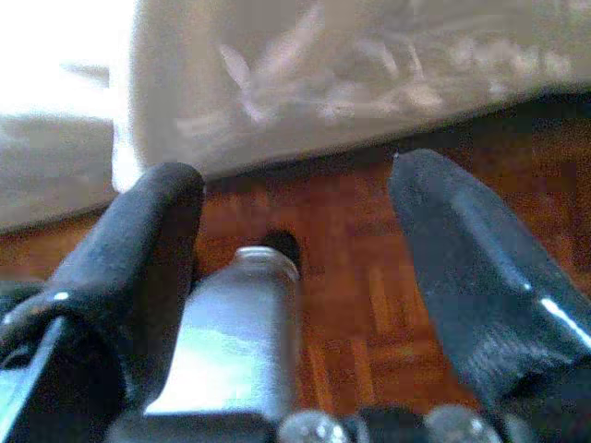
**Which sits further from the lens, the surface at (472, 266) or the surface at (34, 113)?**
the surface at (34, 113)

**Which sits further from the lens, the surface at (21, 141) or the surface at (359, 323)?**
the surface at (359, 323)

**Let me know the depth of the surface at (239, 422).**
about 4.7cm

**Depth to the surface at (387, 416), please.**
about 4.8cm

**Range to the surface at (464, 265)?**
about 6.5cm

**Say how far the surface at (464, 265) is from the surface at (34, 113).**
about 24.8cm

